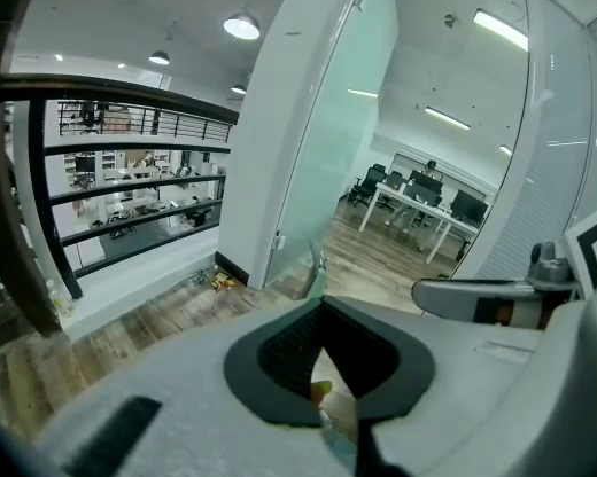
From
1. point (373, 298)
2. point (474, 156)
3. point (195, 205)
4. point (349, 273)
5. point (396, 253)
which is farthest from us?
point (474, 156)

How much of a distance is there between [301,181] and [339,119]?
45.9 cm

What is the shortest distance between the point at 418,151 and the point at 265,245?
5011mm

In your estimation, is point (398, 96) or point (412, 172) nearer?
point (412, 172)

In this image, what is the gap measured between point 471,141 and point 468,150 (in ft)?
0.873

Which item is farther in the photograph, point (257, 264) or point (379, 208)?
point (379, 208)

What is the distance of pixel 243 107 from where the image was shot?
729 mm

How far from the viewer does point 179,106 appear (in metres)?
0.567

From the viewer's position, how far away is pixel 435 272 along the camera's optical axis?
6.595 ft

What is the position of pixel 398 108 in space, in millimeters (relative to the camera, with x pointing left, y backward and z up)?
(-2733, -3469, 3565)

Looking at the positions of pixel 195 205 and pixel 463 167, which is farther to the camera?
pixel 463 167

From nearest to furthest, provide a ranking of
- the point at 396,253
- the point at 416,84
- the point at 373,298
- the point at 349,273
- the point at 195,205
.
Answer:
the point at 195,205, the point at 373,298, the point at 349,273, the point at 396,253, the point at 416,84

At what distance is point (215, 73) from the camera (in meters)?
3.389

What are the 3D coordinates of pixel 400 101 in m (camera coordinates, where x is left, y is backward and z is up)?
(-2.748, -3.360, 3.739)

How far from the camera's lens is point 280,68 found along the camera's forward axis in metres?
0.579

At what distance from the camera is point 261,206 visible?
0.873 m

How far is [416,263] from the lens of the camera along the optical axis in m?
2.109

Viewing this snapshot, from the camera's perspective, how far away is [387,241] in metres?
2.550

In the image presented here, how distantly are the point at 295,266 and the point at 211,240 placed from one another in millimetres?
682

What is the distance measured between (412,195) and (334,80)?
2.446 metres

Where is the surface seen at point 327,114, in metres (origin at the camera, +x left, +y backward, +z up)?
(-0.140, -0.744, 0.641)

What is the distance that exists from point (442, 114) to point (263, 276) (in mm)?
5105

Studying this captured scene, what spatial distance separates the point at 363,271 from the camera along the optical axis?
164.7cm
